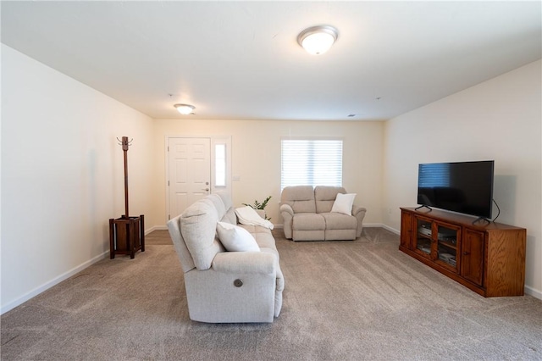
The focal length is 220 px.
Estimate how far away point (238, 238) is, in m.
1.94
